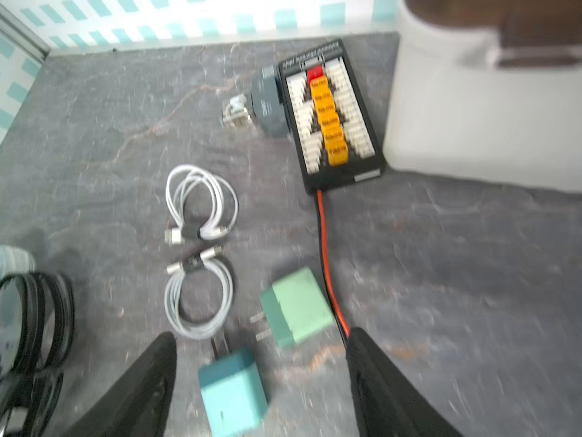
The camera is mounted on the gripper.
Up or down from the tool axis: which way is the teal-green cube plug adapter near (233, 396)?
Shift down.

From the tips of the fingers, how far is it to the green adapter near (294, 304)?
Estimated at 0.09 meters.

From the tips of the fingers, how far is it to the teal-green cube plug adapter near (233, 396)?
Estimated at 0.11 meters.

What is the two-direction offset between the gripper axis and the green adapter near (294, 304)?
The gripper should go 0.03 meters to the right and 0.05 meters down.

